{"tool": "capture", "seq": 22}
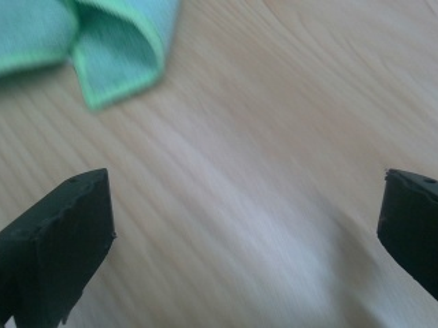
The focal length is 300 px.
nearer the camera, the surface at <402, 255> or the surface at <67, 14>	the surface at <402, 255>
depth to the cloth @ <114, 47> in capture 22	15.3 centimetres
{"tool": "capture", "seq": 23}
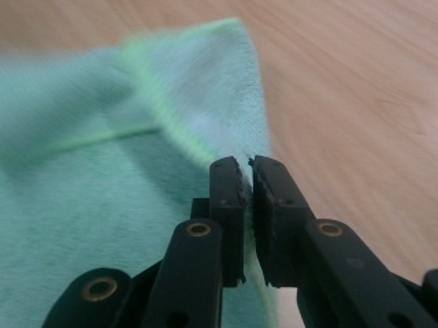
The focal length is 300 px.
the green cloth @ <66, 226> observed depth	14.2 centimetres
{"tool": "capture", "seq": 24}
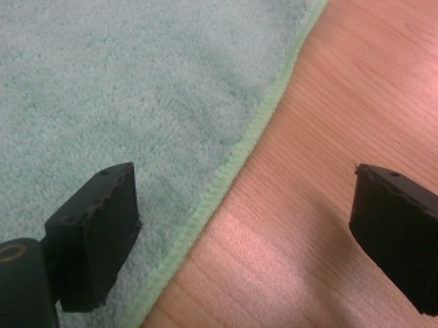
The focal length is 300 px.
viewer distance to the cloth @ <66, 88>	12.9 centimetres
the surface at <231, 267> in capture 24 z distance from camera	10.0 centimetres
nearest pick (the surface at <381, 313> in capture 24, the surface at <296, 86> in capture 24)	the surface at <381, 313> in capture 24
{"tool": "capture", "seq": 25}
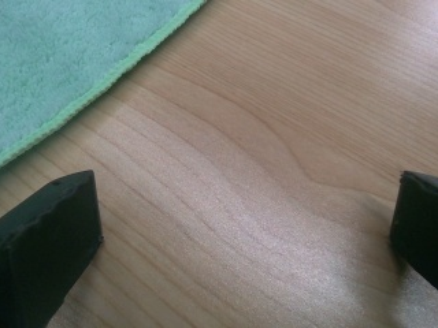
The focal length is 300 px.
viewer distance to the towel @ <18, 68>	12.8 centimetres
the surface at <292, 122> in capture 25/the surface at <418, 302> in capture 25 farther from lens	the surface at <292, 122> in capture 25
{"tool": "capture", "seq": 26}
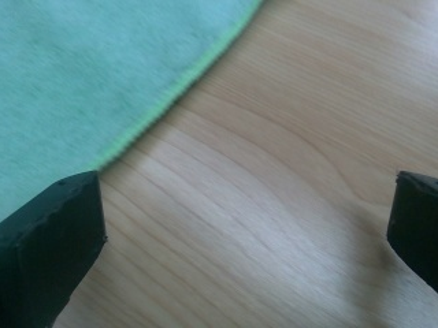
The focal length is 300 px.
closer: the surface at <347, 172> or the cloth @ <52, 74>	the surface at <347, 172>
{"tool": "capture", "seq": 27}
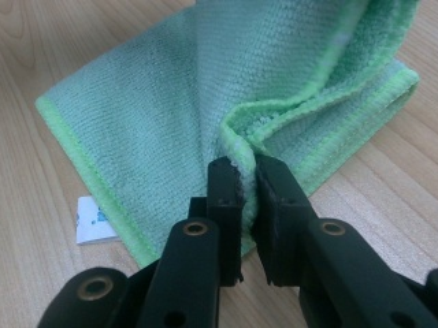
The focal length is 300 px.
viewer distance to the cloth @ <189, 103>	12.3 centimetres
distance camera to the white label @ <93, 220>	12.9 centimetres
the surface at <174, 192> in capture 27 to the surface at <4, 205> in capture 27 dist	9.9 centimetres
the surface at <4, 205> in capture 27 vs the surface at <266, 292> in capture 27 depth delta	4.0 centimetres
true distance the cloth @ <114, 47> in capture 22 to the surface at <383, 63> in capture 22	13.8 centimetres
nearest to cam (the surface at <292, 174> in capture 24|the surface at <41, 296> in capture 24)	the surface at <41, 296> in capture 24
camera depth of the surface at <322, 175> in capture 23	15.9 centimetres
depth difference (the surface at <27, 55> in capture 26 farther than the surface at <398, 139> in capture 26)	3.1 centimetres
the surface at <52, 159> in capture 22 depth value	13.2 centimetres
